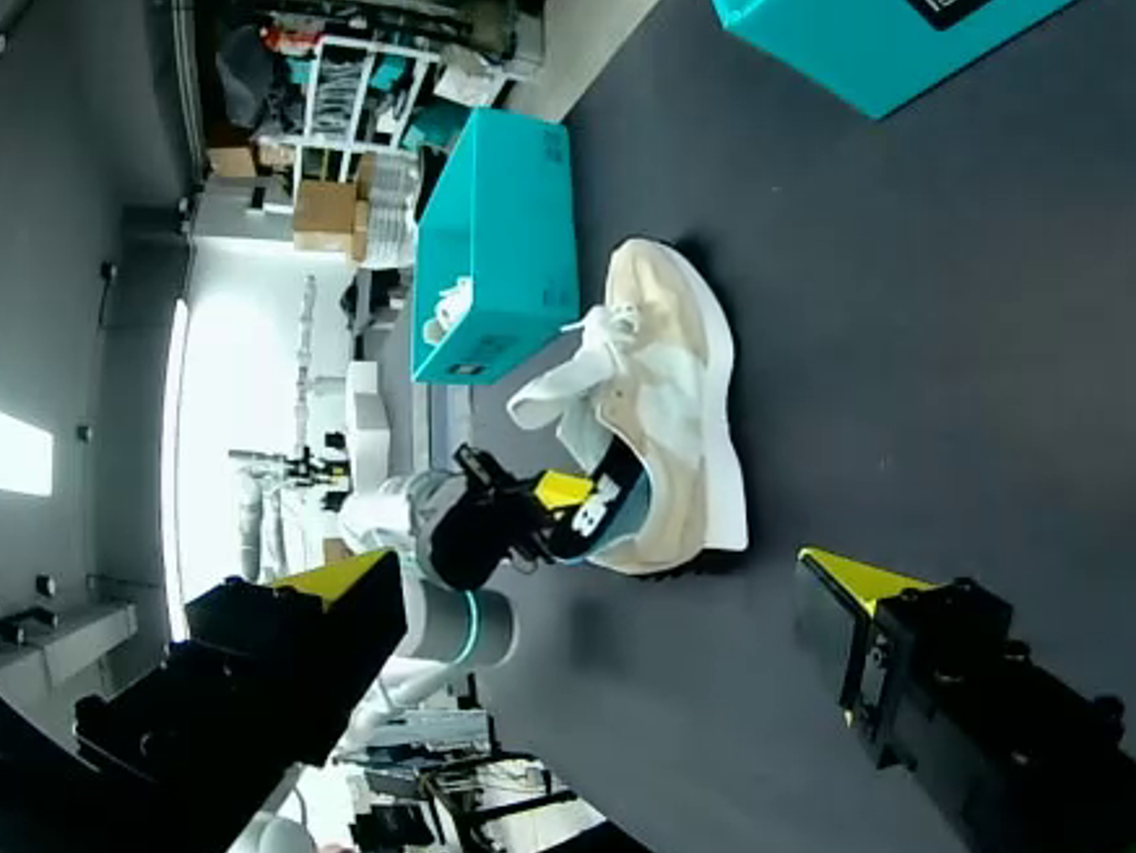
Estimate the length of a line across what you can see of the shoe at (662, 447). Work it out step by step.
Actual size ≈ 20.7 cm
Opposite edges: (590, 315), (719, 550)
Apparent size = √((719 − 590)² + (550 − 315)²) = 268 px
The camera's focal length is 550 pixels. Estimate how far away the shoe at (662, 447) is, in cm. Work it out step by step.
Depth = focal length × actual size ÷ apparent size = 550 × 20.7 ÷ 268 = 42.5 cm
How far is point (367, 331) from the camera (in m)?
4.346
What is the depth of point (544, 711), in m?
0.709
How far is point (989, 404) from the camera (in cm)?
24.4
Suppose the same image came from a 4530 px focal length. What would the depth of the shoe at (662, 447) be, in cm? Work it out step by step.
Depth = focal length × actual size ÷ apparent size = 4530 × 20.7 ÷ 268 = 349.9 cm
